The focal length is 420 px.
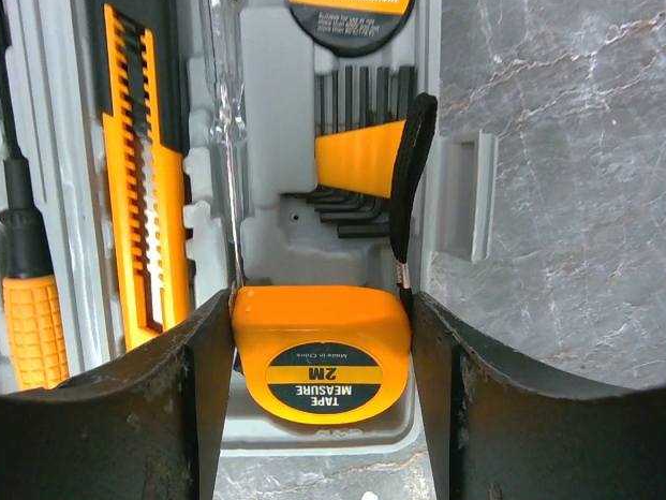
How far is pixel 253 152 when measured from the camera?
0.485ft

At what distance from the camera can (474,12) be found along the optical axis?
16.0 centimetres

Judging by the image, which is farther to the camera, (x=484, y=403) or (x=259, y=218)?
(x=259, y=218)

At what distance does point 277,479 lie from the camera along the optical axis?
0.193 meters

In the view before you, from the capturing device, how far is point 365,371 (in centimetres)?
13.8

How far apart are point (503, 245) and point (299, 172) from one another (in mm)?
91

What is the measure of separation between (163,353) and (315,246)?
77mm

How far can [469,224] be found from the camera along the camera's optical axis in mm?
137

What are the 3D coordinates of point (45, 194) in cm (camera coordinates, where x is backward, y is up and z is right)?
(-14.2, 1.9, -9.9)

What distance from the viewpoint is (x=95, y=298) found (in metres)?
0.150

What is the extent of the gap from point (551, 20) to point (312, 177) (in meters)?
0.111

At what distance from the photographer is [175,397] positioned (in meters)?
0.085

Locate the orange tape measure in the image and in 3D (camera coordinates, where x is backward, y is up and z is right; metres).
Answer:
(321, 364), at (-0.136, -0.037, -0.004)

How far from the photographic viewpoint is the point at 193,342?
0.324 feet

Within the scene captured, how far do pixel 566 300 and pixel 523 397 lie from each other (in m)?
0.138

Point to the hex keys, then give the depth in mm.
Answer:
(358, 155), 148 mm

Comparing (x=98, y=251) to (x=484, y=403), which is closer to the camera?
(x=484, y=403)

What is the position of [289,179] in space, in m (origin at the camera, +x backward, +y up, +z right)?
(-0.150, 0.025, -0.016)

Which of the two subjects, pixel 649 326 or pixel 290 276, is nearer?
pixel 290 276
